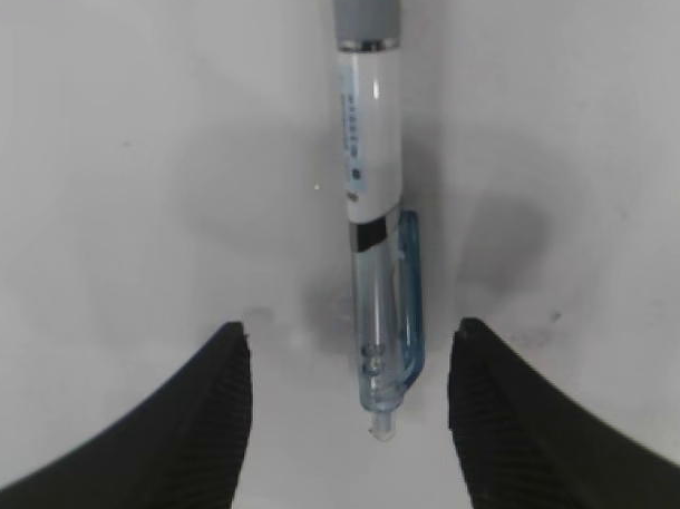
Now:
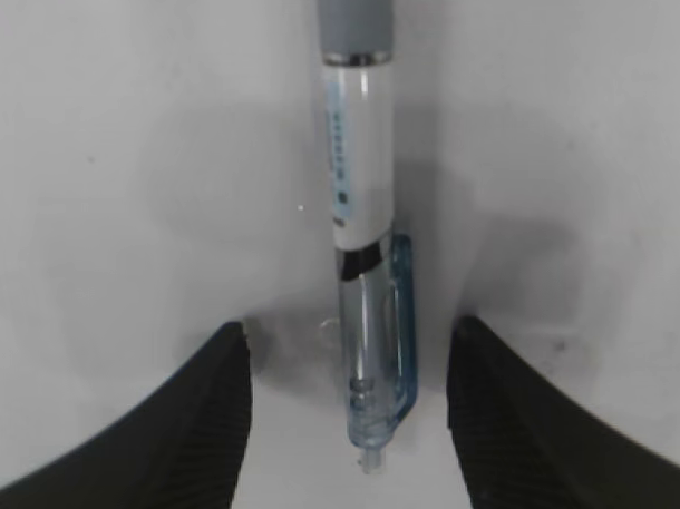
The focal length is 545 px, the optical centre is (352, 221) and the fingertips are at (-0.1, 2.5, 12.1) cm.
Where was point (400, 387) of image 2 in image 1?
[409, 355]
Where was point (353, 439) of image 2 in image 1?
[365, 403]
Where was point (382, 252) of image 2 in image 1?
[392, 225]
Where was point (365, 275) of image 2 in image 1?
[375, 247]
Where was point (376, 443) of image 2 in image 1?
[386, 408]
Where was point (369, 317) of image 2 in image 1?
[380, 287]
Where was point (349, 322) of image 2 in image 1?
[361, 292]
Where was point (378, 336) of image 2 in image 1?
[388, 305]
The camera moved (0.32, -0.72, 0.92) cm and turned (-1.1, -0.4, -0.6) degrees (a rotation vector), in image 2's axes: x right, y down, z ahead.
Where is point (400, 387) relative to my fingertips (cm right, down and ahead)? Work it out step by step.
In image 1: (409, 355)
Lens distortion: small
Without the rotation = (409, 355) rotated by (1.1, 0.4, 0.6) degrees = (411, 345)
Parallax in y = 345 − 387 = -42 px
Pixels from centre = 345 − 221 = 124 px
Depth = (focal length × move down − pixels from centre × move ahead) ÷ parallax = (545 × (-0.72) − 124 × 0.92) ÷ (-42) = (-392.4 − 114.08) ÷ (-42) = -506.48 ÷ (-42) = 12.1 cm
Right of the camera = (x − centre x) × depth ÷ focal length = (400 − 352) × 12.1 ÷ 545 = 1.1 cm
Down from the camera = (y − centre y) × depth ÷ focal length = (387 − 221) × 12.1 ÷ 545 = 3.7 cm
Offset = (right, down, depth) − fingertips = (1.1, 3.7, 12.1) − (-0.1, 2.5, 12.1) = (1.2, 1.2, 0.0) cm
Would the fingertips close on that exact spot? yes
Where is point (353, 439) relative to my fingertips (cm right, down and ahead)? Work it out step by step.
In image 1: (365, 403)
Lens distortion: small
Without the rotation = (365, 403) rotated by (1.1, 0.4, 0.6) degrees = (367, 392)
Parallax in y = 392 − 439 = -47 px
Pixels from centre = 392 − 221 = 171 px
Depth = (focal length × move down − pixels from centre × move ahead) ÷ parallax = (545 × (-0.72) − 171 × 0.92) ÷ (-47) = (-392.4 − 157.32) ÷ (-47) = -549.72 ÷ (-47) = 11.7 cm
Right of the camera = (x − centre x) × depth ÷ focal length = (353 − 352) × 11.7 ÷ 545 = 0.0 cm
Down from the camera = (y − centre y) × depth ÷ focal length = (439 − 221) × 11.7 ÷ 545 = 4.7 cm
Offset = (right, down, depth) − fingertips = (0.0, 4.7, 11.7) − (-0.1, 2.5, 12.1) = (0.1, 2.2, -0.4) cm
Would the fingertips close on that exact spot? maybe
